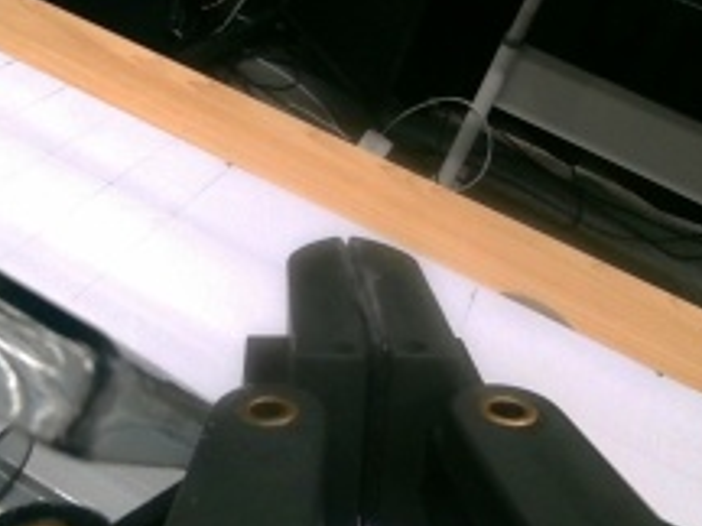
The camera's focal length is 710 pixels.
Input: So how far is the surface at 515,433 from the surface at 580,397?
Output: 0.214 metres
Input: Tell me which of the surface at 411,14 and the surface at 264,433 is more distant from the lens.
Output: The surface at 411,14
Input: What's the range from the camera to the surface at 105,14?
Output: 1.423 metres
